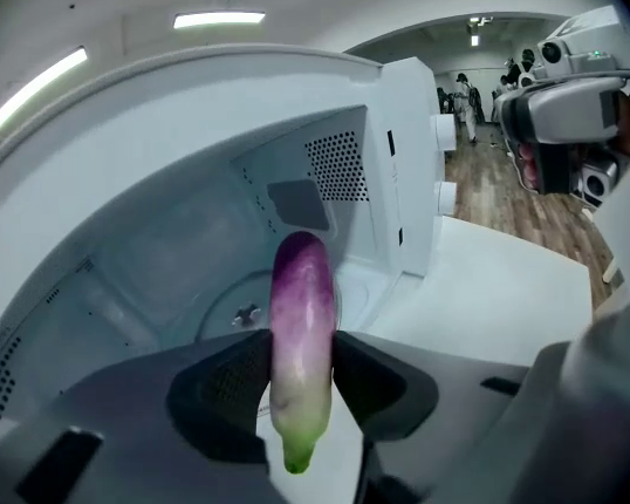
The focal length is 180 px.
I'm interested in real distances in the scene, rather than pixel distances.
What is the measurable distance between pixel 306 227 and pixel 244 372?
0.224 m

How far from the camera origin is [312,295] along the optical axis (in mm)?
102

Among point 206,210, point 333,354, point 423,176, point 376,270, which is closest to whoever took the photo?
point 333,354

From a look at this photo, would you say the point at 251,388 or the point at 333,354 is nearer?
the point at 251,388

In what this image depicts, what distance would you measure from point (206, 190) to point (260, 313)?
239mm

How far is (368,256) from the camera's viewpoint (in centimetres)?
21.9

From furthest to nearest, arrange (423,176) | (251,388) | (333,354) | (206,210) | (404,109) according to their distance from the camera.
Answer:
1. (206,210)
2. (423,176)
3. (404,109)
4. (333,354)
5. (251,388)

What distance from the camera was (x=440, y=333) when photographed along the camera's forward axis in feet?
0.548

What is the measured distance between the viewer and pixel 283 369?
89 mm

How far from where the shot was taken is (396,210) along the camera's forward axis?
0.577ft

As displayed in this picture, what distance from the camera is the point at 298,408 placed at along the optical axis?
0.082 meters

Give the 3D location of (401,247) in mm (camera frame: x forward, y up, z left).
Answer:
(212, 5, -108)

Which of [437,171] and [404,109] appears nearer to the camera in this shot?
[404,109]

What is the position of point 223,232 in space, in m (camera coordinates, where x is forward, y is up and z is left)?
(0.310, 0.037, 0.175)

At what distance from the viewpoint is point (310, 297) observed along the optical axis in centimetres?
10.2

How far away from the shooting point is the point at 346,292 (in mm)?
199

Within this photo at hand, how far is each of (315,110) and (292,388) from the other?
0.513 feet

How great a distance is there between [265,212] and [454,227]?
357 millimetres

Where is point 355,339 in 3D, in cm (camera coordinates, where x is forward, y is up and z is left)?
(8.9, -4.7, -2.2)

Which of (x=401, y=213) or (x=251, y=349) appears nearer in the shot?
(x=251, y=349)

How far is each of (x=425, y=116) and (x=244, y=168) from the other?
0.897 ft

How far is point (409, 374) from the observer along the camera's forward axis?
0.055m

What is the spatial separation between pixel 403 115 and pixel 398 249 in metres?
0.145
